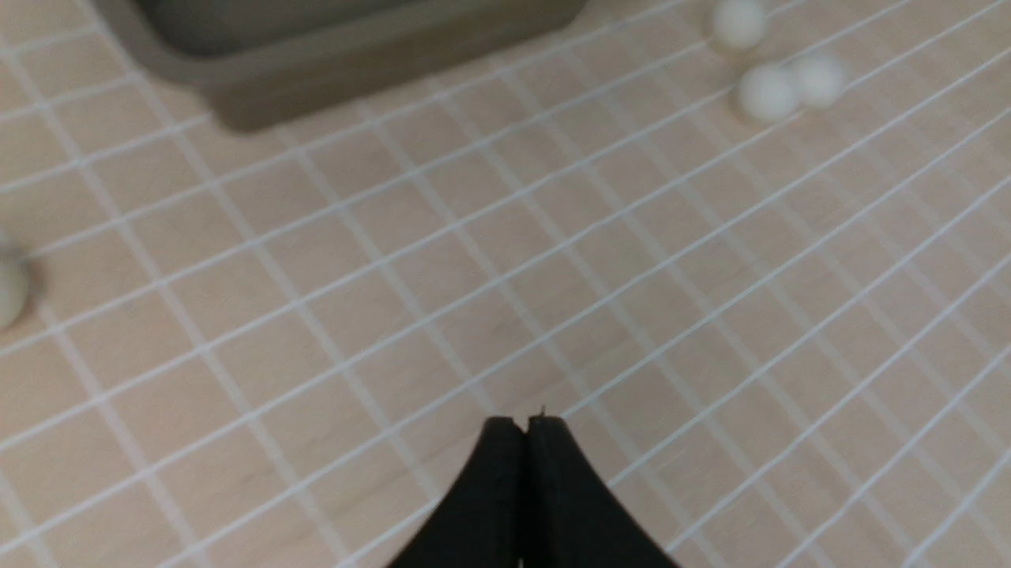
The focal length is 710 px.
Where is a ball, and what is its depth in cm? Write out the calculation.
Position in the image: (738, 30)
Opposite edges: (712, 25), (766, 25)
Size in the image = 766 - 712 = 54 px
True size ~ 3.5 cm
Depth = focal length * true size / size in the image = 710 * 3.5 / 54 = 46.0 cm
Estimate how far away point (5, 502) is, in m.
0.289
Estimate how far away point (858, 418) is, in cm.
38.9
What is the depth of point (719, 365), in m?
0.383
